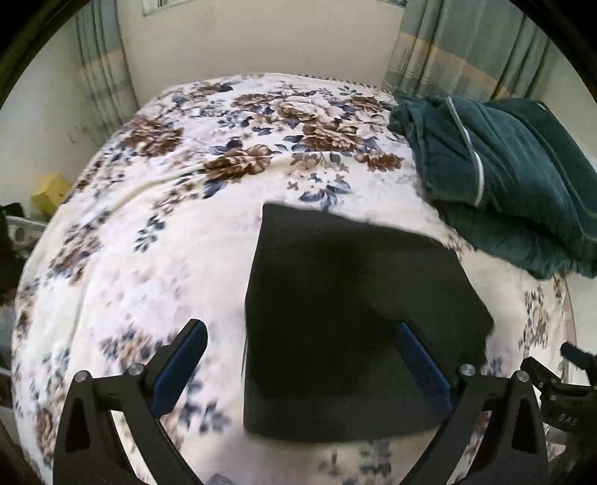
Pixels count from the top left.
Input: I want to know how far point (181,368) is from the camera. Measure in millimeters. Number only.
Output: 86
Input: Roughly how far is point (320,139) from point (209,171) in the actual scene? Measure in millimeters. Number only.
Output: 299
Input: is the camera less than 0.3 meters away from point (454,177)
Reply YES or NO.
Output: NO
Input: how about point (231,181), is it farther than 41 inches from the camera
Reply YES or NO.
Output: NO
